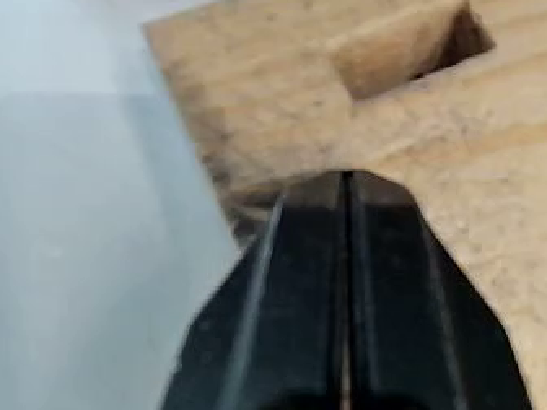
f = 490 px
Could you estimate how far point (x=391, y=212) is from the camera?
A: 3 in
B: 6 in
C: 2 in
A: 3 in
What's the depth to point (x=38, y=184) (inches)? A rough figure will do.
5 in
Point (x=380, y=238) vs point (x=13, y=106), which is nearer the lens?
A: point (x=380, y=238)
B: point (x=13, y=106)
A: point (x=380, y=238)
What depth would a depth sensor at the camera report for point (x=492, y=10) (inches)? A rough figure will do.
4 in
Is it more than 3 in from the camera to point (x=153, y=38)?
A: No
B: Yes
B: Yes
